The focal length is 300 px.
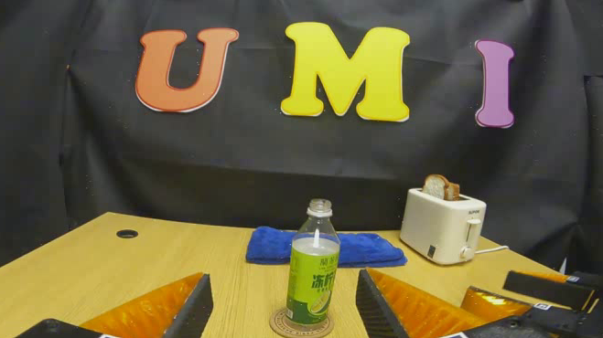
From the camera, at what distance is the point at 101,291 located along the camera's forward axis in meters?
0.32

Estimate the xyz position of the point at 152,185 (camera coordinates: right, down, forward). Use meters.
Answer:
(-0.379, 0.052, 0.677)

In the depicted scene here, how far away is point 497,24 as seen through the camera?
0.64 m

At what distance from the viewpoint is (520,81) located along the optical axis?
2.192ft

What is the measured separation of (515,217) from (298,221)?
70.9 cm

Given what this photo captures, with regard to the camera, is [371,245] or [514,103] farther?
[514,103]

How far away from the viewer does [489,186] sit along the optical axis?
743 millimetres

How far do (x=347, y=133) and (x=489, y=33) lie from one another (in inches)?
22.95

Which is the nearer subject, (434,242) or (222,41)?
(434,242)

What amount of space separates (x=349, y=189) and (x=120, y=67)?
0.72 metres

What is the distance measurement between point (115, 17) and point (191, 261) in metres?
0.81

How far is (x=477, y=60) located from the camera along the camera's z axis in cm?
67.0

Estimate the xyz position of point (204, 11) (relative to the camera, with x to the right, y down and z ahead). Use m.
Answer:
(-0.259, -0.489, 0.658)

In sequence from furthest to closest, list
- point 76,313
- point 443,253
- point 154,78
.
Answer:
point 154,78 → point 443,253 → point 76,313

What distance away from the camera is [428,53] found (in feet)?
2.22

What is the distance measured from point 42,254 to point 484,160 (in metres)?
1.09

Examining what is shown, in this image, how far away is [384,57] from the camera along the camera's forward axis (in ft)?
2.20

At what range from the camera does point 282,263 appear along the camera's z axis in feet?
1.71

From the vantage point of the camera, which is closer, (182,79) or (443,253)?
(443,253)

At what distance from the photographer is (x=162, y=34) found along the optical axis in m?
0.65

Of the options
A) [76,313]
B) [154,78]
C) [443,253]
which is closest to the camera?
[76,313]

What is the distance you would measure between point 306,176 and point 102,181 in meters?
0.56

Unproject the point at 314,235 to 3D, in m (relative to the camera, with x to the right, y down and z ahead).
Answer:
(0.015, 0.083, 0.315)
